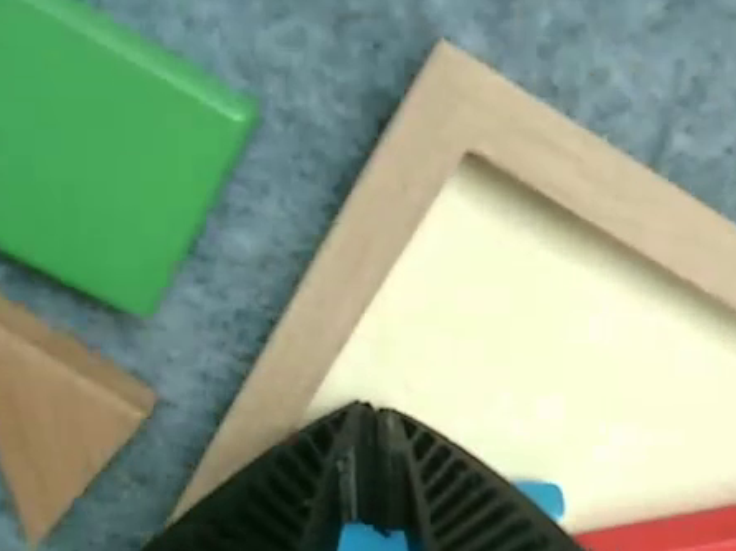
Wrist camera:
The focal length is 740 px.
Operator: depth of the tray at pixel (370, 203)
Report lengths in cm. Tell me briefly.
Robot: 10 centimeters.
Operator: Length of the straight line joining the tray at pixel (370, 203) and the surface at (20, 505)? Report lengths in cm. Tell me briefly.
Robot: About 8 centimeters, straight-line.
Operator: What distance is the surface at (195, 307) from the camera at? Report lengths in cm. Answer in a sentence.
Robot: That's 12 centimeters.
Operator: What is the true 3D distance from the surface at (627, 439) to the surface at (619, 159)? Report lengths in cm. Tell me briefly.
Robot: 5 centimeters
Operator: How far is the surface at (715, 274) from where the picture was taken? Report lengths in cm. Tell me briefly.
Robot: Depth: 10 centimeters.
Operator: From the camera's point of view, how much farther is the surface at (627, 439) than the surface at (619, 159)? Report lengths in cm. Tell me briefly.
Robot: Estimated 2 centimeters.
